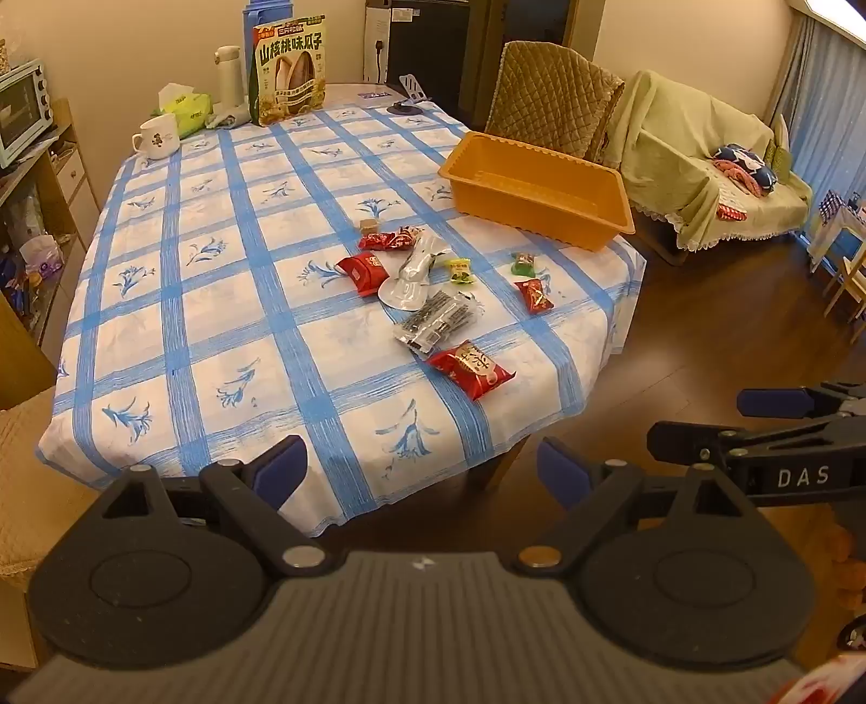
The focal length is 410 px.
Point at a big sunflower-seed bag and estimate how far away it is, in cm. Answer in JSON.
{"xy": [290, 71], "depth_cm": 72.4}
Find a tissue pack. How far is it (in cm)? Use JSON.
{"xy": [187, 106], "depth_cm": 72.2}
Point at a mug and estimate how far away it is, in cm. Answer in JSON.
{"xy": [157, 138], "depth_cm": 63.4}
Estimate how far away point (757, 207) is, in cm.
185.8
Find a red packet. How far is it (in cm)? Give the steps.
Location: (470, 370)
Endpoints: (457, 384), (483, 353)
Size in the image = sqrt((483 - 457)^2 + (384 - 353)^2) = 40 px
Real size: about 3.6 cm
Distance from the camera = focal length * real size / size in the image = 410 * 3.6 / 40 = 36.9 cm
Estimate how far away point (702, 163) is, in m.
2.061
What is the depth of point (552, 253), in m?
0.518
